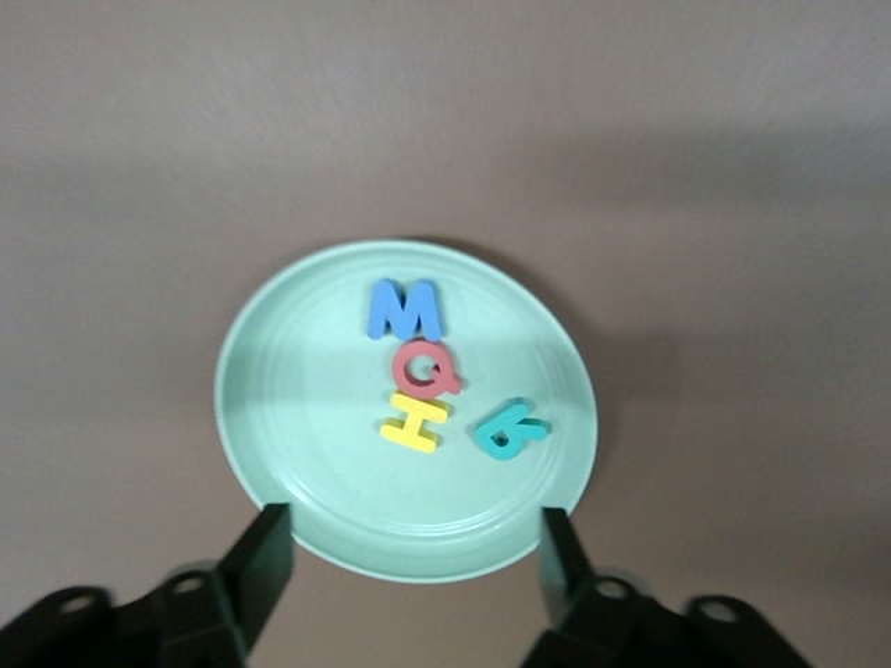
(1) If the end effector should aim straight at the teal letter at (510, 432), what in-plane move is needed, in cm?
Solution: Roughly 4.2 centimetres right and 0.2 centimetres up.
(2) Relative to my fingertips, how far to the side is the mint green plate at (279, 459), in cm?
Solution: Something like 8.9 centimetres left.
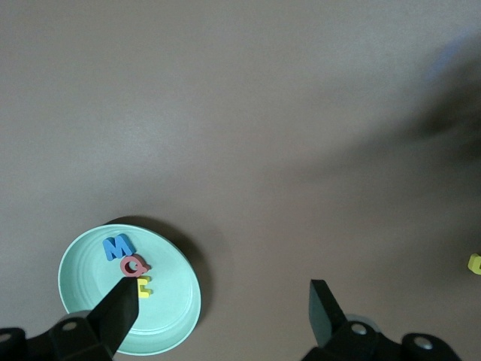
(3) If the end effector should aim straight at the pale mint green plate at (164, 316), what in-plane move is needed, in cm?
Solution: Roughly 10.3 centimetres left and 14.9 centimetres down.
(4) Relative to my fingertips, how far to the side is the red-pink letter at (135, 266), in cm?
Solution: Something like 13.6 centimetres left.
